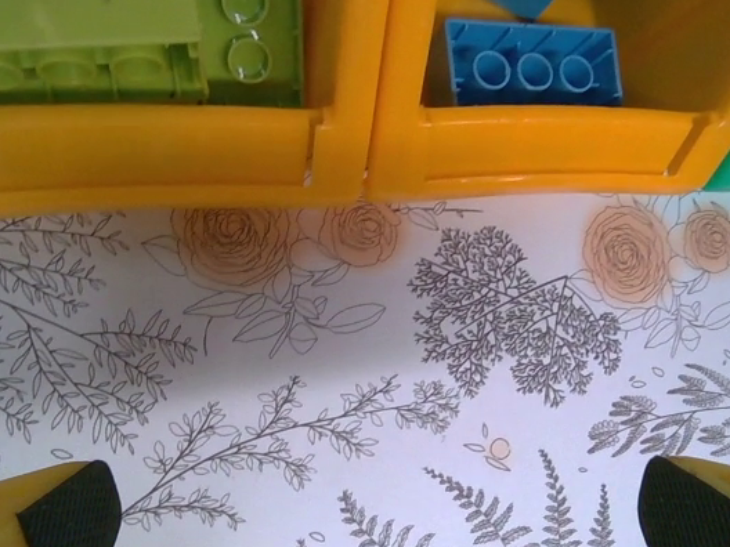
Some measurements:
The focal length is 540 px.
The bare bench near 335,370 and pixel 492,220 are 7.9cm apart.
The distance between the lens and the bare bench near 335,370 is 17.6cm.
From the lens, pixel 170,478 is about 16.0cm away.
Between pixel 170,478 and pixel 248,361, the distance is 4.1cm.
